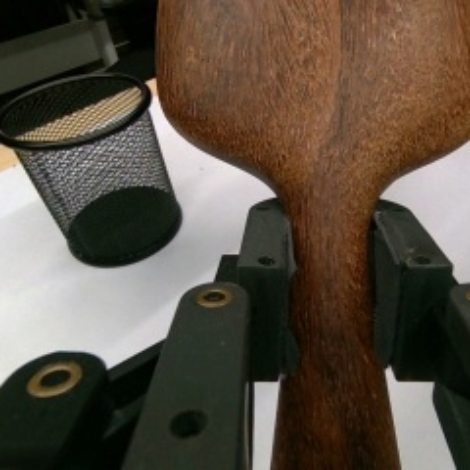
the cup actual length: 13 cm
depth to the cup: 29 cm
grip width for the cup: 7 cm
